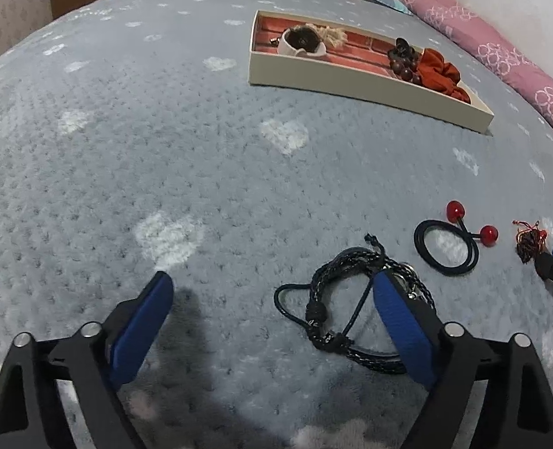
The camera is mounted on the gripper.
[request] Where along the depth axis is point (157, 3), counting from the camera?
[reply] Maybe 51.1 cm.
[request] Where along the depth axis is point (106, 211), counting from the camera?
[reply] Maybe 14.0 cm.
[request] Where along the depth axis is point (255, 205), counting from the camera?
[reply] Maybe 16.3 cm.
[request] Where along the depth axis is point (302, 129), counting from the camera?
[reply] Maybe 21.4 cm.
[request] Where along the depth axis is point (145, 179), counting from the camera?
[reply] Maybe 16.0 cm.
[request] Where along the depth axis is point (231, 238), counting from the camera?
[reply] Maybe 14.7 cm.
